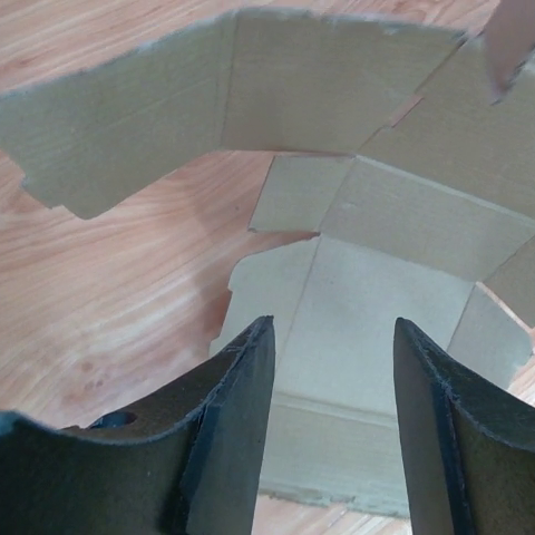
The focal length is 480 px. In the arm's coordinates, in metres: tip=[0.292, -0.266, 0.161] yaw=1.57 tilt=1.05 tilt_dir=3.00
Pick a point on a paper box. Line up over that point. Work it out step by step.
Paper box: at (490, 145)
Going straight down, the gripper lands at: (272, 333)
Error right in the image ≈ 0.055 m
Error up in the image ≈ 0.065 m
Image right, in the arm's axes = (cos(yaw), sin(yaw)) = (cos(1.57), sin(1.57)) = (0.001, 1.000)
Image up, in the arm's axes = (-sin(yaw), cos(yaw)) = (-1.000, 0.001)
Move = error right × image right + error up × image up = 0.055 × (0.001, 1.000) + 0.065 × (-1.000, 0.001) = (-0.065, 0.055) m
New position = tip + move = (0.292, -0.266) + (-0.065, 0.055) = (0.227, -0.211) m
Length of the move = √((-0.065)² + 0.055²) = 0.085 m
Lined up before moving (within 0.02 m)? 0.085 ≥ 0.02, so no
